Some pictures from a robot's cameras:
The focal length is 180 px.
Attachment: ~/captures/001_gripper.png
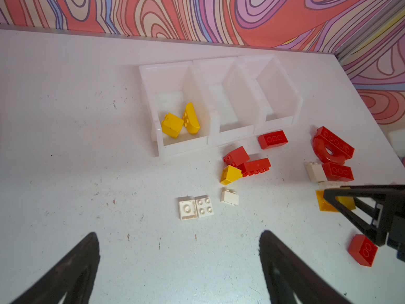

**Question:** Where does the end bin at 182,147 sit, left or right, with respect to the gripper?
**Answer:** right

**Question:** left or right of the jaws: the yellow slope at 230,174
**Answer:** right

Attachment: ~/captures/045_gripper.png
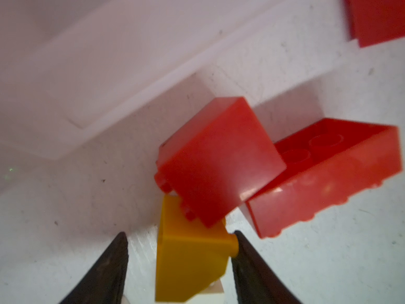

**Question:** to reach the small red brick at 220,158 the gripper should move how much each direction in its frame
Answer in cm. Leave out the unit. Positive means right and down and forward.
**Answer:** (+1.7, -5.4, -0.6)

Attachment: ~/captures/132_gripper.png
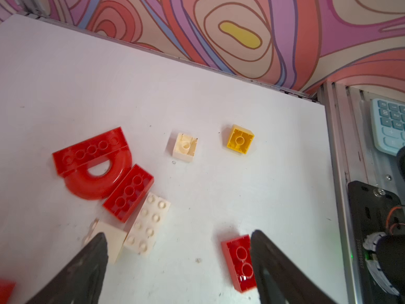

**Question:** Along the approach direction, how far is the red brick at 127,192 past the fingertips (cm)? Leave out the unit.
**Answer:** 11.9

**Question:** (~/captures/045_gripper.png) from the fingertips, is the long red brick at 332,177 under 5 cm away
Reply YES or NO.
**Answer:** NO

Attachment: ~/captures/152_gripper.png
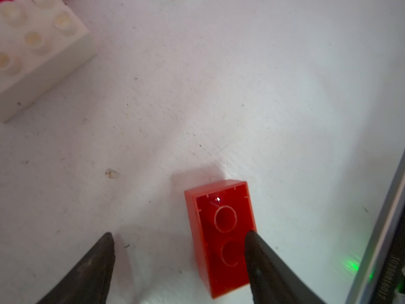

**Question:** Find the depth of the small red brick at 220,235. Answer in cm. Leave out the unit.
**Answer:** 9.2

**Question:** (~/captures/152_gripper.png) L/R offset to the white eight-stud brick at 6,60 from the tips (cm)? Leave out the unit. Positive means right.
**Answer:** -7.8

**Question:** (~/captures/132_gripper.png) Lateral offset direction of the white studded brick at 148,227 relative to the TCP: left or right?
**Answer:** left

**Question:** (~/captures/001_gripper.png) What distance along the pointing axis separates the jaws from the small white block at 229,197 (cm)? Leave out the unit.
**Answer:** 21.3

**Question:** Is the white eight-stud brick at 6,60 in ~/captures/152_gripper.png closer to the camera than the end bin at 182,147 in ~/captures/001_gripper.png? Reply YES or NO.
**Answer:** YES

